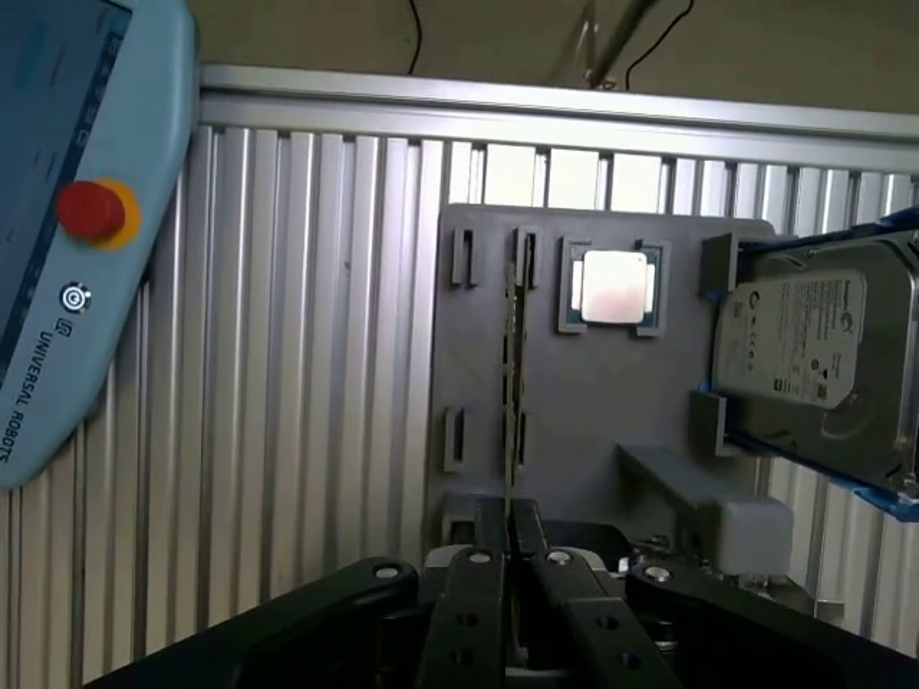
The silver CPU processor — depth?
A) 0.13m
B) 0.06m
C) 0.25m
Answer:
C) 0.25m
